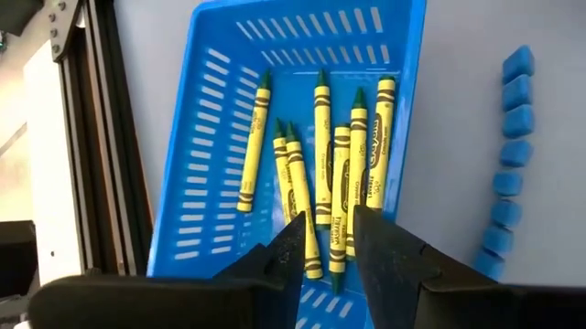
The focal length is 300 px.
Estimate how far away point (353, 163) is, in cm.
15.2
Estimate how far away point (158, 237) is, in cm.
15.7
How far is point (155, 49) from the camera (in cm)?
26.1
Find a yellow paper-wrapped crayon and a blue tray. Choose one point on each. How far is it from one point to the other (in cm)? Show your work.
Yellow paper-wrapped crayon: pixel (314, 272), depth ≈ 16.1 cm
Blue tray: pixel (352, 37), depth ≈ 14.0 cm
Gap across the image ≈ 12.1 cm
Depth gap = 16.1 − 14.0 = 2.1 cm
Straight-line distance = √(gap across the image² + depth gap²) = √(12.1² + 2.1²) = 12.3 cm
